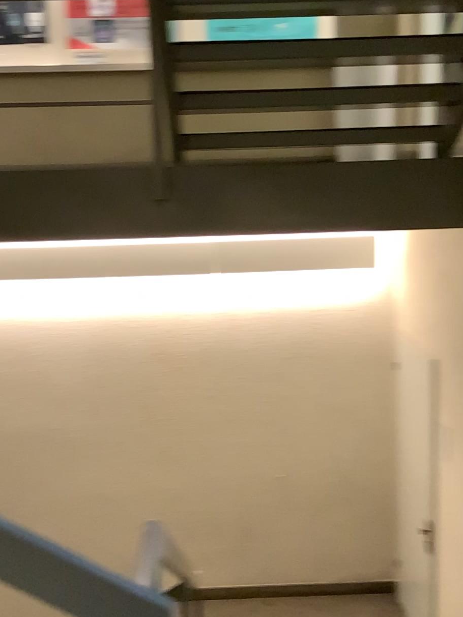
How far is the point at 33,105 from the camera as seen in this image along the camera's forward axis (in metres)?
4.00

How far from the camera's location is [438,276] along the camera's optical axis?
161 inches

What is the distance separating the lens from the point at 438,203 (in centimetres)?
408

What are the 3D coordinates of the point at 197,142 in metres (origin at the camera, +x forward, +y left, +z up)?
(3.99, 0.17, 0.82)

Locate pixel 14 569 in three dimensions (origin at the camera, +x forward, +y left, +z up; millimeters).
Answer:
(1235, 327, -394)

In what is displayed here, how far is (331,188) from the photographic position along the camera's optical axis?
13.5 ft

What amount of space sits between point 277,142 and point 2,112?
1.37 metres

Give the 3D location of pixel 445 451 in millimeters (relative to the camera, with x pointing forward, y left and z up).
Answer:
(3945, -1037, -694)

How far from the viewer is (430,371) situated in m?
4.44

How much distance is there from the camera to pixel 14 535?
1256mm

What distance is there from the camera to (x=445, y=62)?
3518 millimetres

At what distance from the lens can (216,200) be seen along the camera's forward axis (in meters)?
4.12

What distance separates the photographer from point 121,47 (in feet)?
12.7
